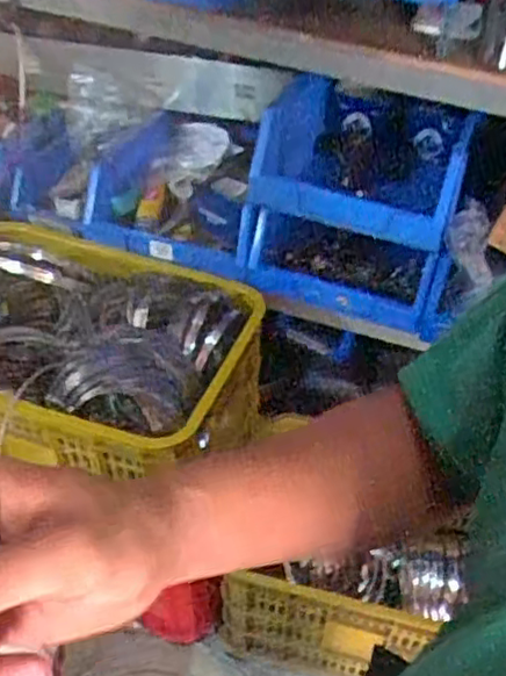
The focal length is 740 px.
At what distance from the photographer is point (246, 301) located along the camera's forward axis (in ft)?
4.072

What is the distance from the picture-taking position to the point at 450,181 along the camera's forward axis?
3.558 feet

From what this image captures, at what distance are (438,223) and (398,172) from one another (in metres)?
0.248

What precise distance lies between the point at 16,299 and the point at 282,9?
2.043 ft

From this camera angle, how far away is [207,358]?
114.5 centimetres

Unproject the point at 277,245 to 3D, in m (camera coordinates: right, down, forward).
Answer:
(0.045, -0.154, 1.269)

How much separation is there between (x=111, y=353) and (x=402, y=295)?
52.0cm

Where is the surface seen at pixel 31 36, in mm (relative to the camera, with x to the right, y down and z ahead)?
(-393, -539, 1416)

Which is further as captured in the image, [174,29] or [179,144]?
[179,144]

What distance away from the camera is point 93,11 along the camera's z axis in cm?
114.0

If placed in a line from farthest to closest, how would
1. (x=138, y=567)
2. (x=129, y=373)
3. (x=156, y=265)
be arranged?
(x=156, y=265), (x=129, y=373), (x=138, y=567)

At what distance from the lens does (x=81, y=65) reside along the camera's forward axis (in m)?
1.500

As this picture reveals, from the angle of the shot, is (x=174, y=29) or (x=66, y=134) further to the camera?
(x=66, y=134)

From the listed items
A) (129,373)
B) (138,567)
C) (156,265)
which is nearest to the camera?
(138,567)

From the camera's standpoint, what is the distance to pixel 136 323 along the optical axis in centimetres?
117.2

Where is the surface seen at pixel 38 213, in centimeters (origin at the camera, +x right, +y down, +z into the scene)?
(-39.4, -22.8, 144.1)

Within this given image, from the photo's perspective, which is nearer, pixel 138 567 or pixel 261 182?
pixel 138 567

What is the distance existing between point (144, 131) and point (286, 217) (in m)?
0.376

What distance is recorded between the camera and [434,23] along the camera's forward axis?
1002mm

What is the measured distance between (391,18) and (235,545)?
844 mm

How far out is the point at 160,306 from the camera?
119.9 cm

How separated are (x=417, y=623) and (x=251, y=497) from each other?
1.007m

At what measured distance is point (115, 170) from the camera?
4.535 feet
